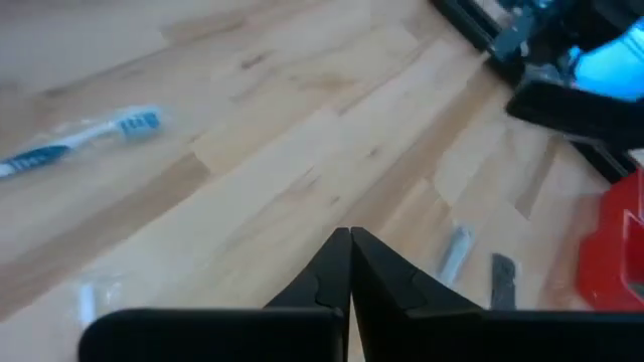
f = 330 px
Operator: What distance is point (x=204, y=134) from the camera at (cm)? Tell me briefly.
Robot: I'd say 28.5 cm.
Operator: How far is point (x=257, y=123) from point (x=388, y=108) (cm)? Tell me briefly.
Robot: approx 16.5 cm
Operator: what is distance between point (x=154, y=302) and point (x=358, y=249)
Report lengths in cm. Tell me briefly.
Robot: About 19.3 cm.
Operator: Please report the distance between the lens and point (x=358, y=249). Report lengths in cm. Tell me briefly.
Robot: It's 8.6 cm away.
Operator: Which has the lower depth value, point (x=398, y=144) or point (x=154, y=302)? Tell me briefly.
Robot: The nearer one is point (x=154, y=302).
